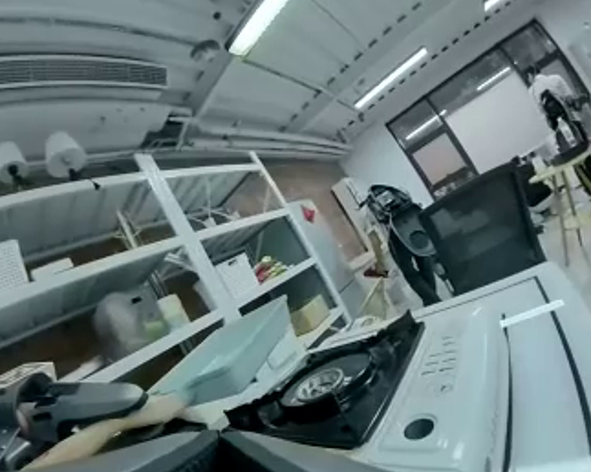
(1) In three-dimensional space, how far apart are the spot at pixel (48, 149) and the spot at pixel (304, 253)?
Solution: About 1.83 meters
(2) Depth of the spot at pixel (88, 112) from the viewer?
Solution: About 1.45 meters
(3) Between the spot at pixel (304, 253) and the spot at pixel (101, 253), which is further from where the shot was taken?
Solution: The spot at pixel (304, 253)
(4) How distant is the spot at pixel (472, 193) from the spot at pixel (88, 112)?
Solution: About 2.15 meters
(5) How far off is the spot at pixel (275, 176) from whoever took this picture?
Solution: About 3.70 meters
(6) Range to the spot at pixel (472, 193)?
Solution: About 1.15 meters
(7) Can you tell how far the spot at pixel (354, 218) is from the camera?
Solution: About 4.51 meters
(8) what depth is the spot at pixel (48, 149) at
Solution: About 1.05 meters
